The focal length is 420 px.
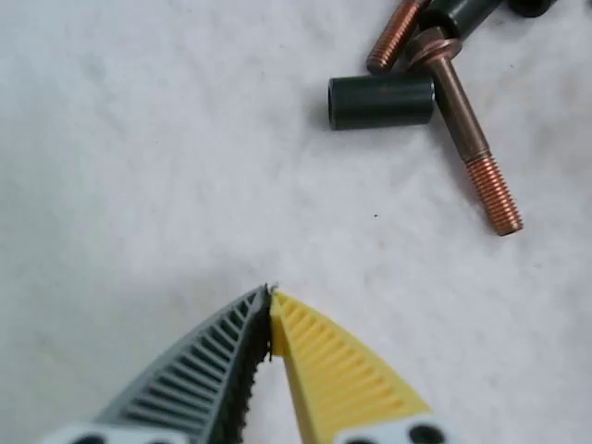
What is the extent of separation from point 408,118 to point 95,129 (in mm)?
113

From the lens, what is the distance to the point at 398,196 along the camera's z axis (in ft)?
0.49

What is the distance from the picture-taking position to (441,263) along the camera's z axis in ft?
0.47

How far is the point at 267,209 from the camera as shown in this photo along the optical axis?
0.484 feet

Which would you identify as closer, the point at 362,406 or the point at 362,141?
the point at 362,406

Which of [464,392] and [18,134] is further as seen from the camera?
[18,134]

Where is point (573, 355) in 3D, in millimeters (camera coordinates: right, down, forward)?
(90, 44, 137)

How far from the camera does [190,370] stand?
0.09m

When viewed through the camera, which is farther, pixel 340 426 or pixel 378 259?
pixel 378 259

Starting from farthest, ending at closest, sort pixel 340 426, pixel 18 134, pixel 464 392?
pixel 18 134
pixel 464 392
pixel 340 426

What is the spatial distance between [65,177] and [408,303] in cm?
12.9

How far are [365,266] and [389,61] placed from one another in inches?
2.95

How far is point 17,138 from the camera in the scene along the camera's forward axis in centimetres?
15.4

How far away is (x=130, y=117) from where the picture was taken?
0.510ft

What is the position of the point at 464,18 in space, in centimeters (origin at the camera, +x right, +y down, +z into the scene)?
(5.7, -7.0, 14.4)

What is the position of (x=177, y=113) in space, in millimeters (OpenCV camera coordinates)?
(-45, -41, 156)

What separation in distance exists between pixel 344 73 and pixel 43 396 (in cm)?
15.3

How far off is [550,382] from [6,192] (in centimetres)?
19.7

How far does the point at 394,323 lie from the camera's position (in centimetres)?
13.9

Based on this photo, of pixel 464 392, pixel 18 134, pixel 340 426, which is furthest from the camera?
pixel 18 134

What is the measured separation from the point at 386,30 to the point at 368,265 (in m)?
0.09

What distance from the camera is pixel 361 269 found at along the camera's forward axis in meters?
0.14

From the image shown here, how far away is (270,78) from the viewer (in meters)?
0.16
